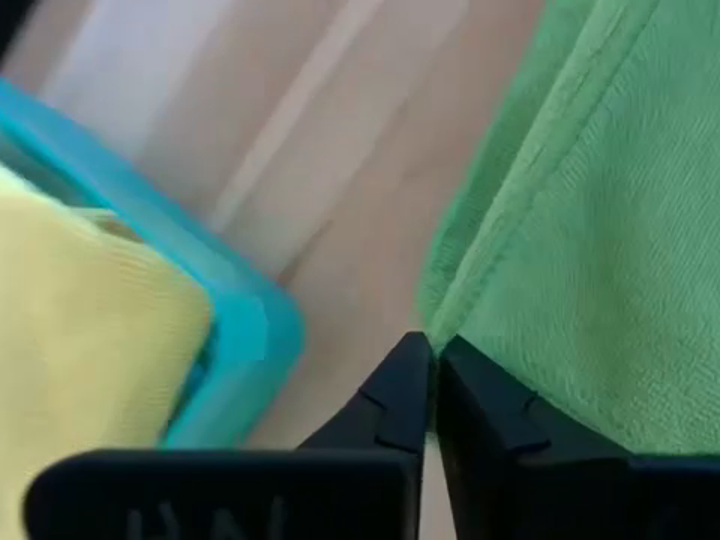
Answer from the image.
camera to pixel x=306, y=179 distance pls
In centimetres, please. Somewhere near 18.9 centimetres.
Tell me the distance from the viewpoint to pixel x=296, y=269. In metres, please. It's 0.187 metres away.
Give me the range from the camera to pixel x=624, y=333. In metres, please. Its depth is about 0.129 metres.
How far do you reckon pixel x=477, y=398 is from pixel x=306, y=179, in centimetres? Around 13.4 centimetres.
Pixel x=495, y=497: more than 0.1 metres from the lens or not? No
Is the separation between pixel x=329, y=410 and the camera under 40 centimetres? Yes
